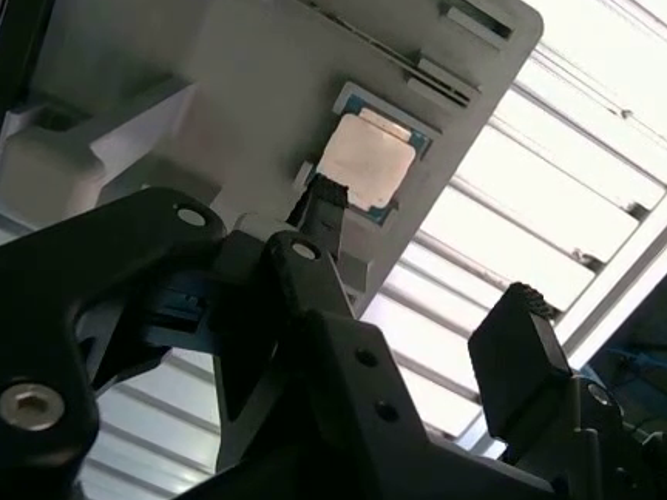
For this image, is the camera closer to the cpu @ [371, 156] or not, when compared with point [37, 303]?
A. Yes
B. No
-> B. No
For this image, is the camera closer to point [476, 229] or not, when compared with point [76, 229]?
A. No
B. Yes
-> A. No
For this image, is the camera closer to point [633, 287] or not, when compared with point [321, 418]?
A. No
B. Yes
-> A. No
